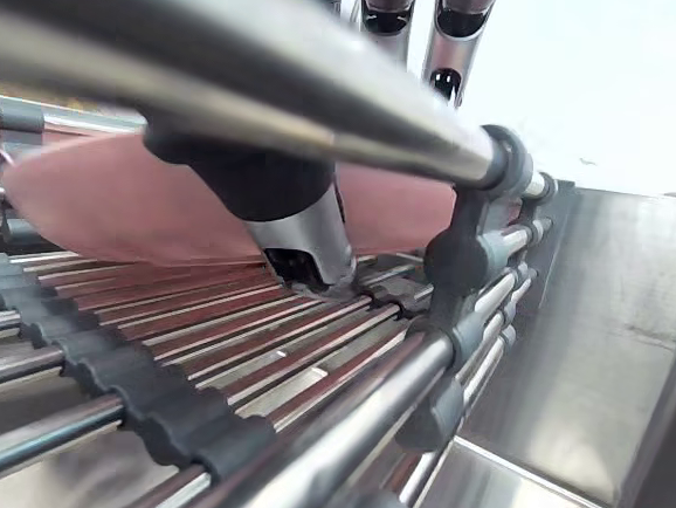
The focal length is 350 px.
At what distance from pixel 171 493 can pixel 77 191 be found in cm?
10.0

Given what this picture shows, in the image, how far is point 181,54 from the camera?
33 mm

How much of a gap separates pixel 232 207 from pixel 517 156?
0.190 ft

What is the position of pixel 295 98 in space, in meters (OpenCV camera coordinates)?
(-0.005, -0.017, 0.038)

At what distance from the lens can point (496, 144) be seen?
0.069 metres

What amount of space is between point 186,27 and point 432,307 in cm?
7.0

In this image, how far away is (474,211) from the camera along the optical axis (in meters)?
0.074

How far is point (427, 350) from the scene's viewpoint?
7.1cm

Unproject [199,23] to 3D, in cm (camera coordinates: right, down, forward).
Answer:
(-1.2, -2.0, 3.1)

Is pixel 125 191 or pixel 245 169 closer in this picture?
pixel 245 169

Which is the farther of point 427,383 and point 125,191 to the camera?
point 125,191

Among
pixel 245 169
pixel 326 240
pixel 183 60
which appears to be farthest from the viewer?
pixel 326 240

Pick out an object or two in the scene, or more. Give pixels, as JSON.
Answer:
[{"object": "plate", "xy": [96, 206]}]

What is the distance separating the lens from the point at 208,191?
0.322ft

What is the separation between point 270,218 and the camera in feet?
0.221

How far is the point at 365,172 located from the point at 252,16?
0.066 m

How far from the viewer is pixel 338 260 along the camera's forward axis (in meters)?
0.087

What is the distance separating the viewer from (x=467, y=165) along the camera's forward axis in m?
0.062
